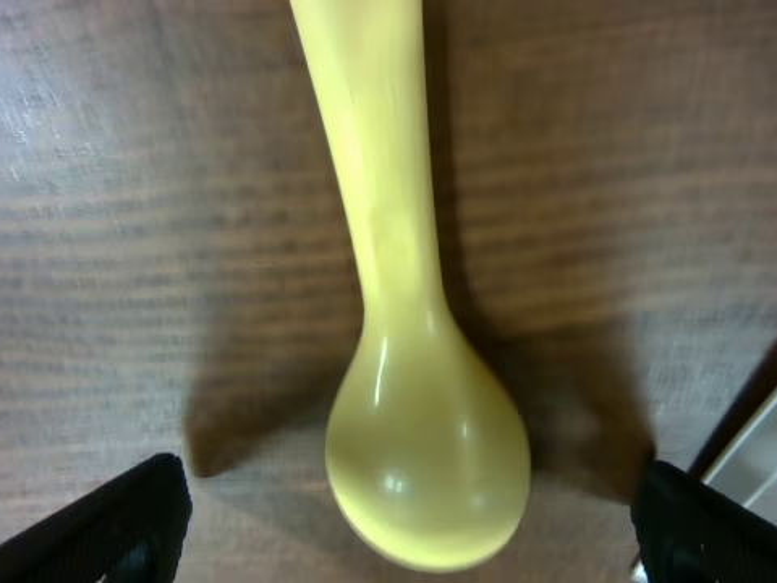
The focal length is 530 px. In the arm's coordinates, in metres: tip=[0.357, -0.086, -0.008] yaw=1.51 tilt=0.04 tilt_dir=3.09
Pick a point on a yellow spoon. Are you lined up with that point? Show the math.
Yellow spoon: at (426, 452)
Going straight down, the gripper lands at: (408, 482)
Offset right in the image ≈ 0.003 m
Offset up in the image ≈ 0.010 m
Image right, in the arm's axes = (cos(yaw), sin(yaw)) = (cos(1.51), sin(1.51)) = (0.061, 0.998)
Image up, in the arm's axes = (-sin(yaw), cos(yaw)) = (-0.998, 0.061)
Move = offset right · image right + offset up · image up = 0.003 · (0.061, 0.998) + 0.010 · (-0.998, 0.061) = (-0.010, 0.004) m
Goal = tip + move = (0.357, -0.086) + (-0.010, 0.004) = (0.347, -0.082) m
Length of the move = √((-0.010)² + 0.004²) = 0.011 m
Lined up (within 0.02 m)? 0.011 < 0.02, so yes
